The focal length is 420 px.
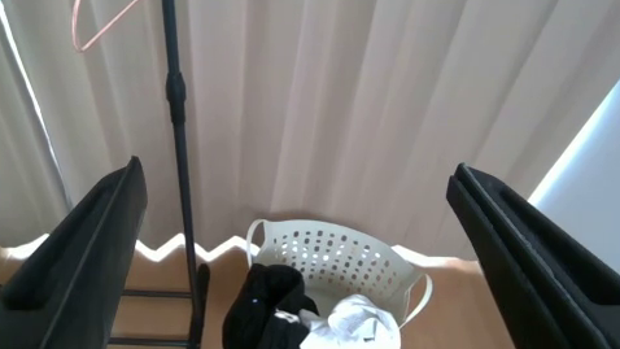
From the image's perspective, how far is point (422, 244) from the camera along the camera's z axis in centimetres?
154.3

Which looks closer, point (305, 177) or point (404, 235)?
point (305, 177)

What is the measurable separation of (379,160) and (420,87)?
0.246m

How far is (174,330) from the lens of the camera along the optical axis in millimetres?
1231

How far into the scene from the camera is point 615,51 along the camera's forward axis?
1031mm

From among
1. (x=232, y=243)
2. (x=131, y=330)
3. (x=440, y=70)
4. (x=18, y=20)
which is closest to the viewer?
(x=18, y=20)

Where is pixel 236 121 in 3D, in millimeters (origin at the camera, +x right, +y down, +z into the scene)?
(-192, -139, 1108)

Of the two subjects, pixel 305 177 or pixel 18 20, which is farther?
pixel 305 177

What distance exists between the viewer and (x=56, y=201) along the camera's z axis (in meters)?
1.189

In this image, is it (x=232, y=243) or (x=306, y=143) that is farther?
(x=232, y=243)

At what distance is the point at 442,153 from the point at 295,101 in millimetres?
458

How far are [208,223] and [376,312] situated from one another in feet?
2.025

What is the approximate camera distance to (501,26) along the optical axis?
0.973 metres

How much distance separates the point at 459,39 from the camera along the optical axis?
986 millimetres

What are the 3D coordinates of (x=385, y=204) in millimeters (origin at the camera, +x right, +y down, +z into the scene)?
(240, 96, 1377)

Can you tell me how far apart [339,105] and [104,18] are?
0.571 meters

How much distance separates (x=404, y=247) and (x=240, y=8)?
1029 millimetres

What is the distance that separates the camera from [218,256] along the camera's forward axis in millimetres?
1467

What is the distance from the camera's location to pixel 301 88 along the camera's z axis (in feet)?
3.400

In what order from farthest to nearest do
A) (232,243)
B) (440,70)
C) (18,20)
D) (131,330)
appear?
(232,243) → (131,330) → (440,70) → (18,20)

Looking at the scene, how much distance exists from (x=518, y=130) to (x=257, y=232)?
2.728 feet

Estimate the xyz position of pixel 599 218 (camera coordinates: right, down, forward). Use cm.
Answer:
(72.7, 11.3, 112.8)

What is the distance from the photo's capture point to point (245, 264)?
4.797ft
